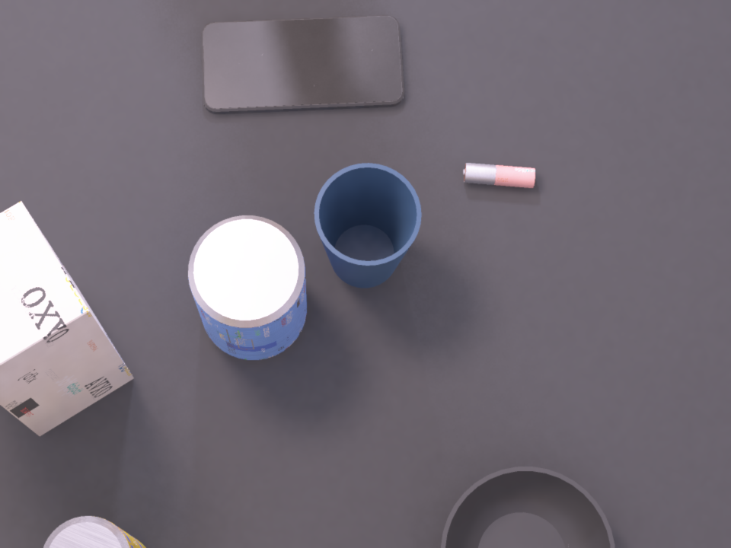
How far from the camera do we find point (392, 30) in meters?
1.088

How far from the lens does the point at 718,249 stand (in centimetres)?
106.0

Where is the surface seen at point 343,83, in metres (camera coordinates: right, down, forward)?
(-0.016, -0.139, 1.076)

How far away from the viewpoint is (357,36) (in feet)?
3.563

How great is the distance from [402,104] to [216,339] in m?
0.227

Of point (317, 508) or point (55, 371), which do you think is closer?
point (55, 371)

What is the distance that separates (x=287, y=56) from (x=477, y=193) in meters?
0.172

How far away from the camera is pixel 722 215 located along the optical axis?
106.7cm

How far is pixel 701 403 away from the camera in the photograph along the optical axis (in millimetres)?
1031

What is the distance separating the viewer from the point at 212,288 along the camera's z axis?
929 mm

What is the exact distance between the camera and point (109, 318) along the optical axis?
1.035 m

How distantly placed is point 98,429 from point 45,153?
0.206 m

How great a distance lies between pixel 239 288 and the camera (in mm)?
930

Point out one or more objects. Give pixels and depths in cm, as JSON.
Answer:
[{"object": "can", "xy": [249, 286], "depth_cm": 93.0}, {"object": "cup", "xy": [367, 222], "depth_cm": 104.9}]

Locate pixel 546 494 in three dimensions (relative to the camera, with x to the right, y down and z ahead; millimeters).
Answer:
(122, 149, 996)

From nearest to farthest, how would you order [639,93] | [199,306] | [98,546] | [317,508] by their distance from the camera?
[98,546], [199,306], [317,508], [639,93]

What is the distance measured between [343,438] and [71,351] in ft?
0.731

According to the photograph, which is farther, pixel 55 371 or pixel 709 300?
pixel 709 300
